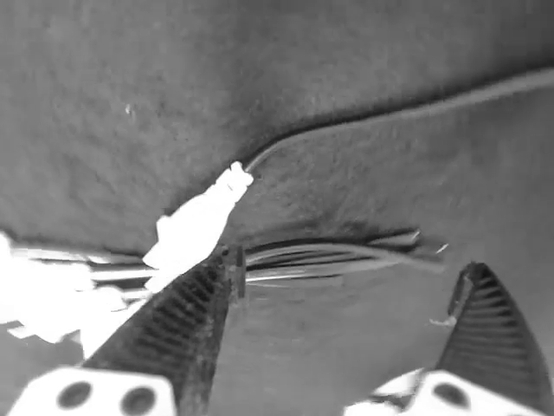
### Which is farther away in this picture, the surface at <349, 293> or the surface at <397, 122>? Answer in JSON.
{"result": "surface at <349, 293>"}

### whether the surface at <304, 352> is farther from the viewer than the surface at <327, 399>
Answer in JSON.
{"result": false}

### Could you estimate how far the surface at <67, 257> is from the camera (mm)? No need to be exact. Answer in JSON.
{"result_mm": 150}

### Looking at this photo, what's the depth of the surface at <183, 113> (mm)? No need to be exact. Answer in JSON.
{"result_mm": 117}

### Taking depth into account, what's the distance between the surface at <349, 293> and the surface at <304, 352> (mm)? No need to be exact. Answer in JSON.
{"result_mm": 54}

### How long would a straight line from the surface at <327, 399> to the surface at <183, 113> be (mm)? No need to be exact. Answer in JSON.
{"result_mm": 218}

